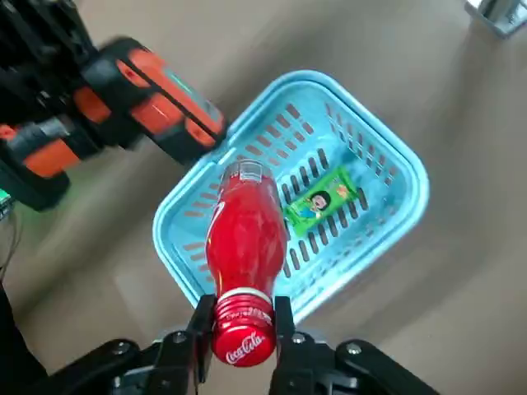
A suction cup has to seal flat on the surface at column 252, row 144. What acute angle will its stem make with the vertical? 83°
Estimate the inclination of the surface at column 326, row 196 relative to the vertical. 83°
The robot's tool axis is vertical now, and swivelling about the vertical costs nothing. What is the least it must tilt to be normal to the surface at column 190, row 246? 85°
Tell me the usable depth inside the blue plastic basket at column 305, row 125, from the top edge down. 0.179 metres
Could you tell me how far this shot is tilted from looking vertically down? 21°
